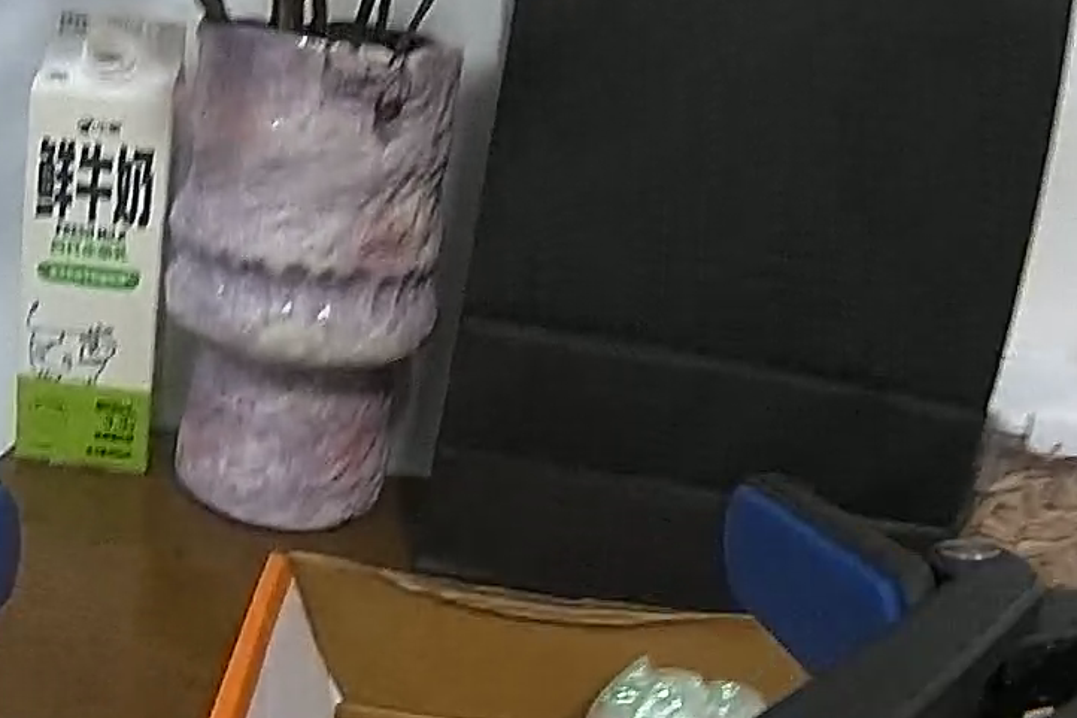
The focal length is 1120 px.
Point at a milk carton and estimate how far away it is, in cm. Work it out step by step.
Location: (106, 82)
Edges: (73, 463), (113, 20)
Size in pixels = sqrt((113 - 73)^2 + (463 - 20)^2) = 445 px
Actual size ≈ 23.2 cm
Distance = focal length * actual size / size in pixels = 1120 * 23.2 / 445 = 58.4 cm
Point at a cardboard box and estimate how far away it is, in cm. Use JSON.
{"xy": [355, 669], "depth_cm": 39.0}
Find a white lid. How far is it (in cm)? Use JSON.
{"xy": [1059, 406], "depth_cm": 47.0}
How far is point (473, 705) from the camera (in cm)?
38.9
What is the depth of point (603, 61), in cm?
47.1
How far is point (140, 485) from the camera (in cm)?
55.8
